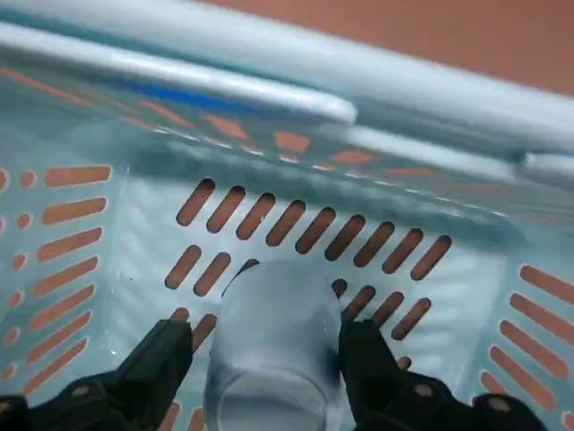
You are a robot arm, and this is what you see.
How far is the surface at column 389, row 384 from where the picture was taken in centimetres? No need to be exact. 10 centimetres
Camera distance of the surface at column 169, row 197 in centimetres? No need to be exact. 20 centimetres
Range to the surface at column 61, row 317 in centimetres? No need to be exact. 17 centimetres
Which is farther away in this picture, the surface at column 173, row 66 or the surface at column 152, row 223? the surface at column 152, row 223
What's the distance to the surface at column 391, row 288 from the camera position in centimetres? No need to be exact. 21 centimetres
